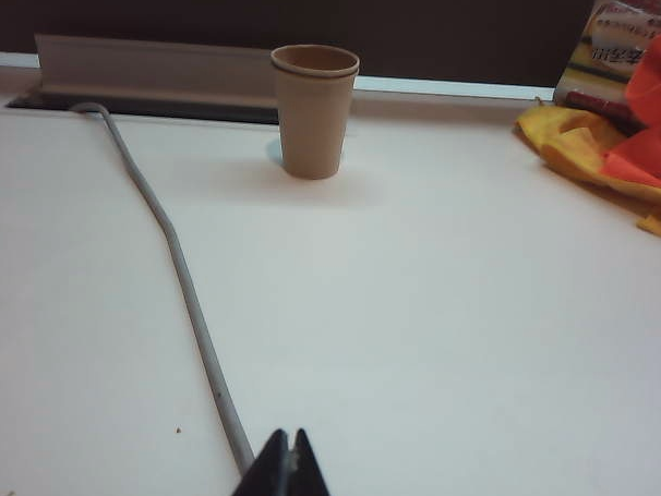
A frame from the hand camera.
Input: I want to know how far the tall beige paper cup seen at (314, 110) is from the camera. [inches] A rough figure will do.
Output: Around 16 inches.
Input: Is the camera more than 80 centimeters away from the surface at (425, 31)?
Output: no
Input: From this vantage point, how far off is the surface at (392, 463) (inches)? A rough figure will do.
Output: The camera is 9 inches from the surface at (392, 463).
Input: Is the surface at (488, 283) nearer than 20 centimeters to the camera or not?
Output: no
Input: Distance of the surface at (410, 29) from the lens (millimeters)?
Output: 611 millimeters from the camera.
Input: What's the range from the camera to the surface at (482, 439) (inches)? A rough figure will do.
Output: It's 10 inches away.
